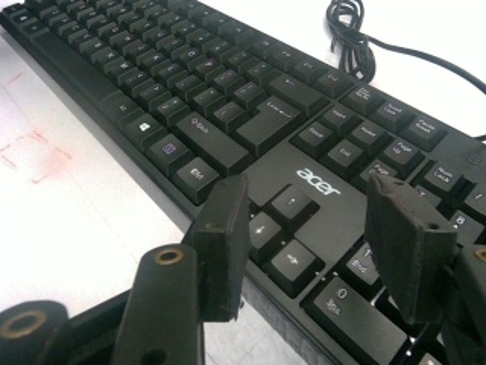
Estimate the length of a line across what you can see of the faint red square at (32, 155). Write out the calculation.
True size ≈ 2.5 cm
Endpoints: (21, 173), (44, 139)
Size in the image = √((44 - 21)² + (173 - 139)²) = 41 px
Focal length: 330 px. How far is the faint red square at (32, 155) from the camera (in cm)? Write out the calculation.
Distance = focal length · true size / size in the image = 330 · 2.5 / 41 = 20.1 cm
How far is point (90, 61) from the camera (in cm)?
22.6
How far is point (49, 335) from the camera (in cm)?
5.1
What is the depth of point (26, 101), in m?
0.227
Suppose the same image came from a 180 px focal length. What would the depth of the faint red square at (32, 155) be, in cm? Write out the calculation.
Distance = focal length · true size / size in the image = 180 · 2.5 / 41 = 11.0 cm
